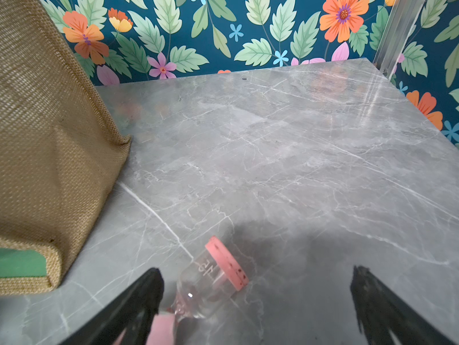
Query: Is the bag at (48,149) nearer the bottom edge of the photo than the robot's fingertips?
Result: no
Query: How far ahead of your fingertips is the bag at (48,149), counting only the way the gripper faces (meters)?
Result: 0.08
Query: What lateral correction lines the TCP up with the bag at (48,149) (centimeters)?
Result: left 16
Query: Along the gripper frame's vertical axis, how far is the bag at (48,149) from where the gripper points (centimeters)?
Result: up 3
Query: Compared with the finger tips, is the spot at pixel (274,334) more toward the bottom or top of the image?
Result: bottom
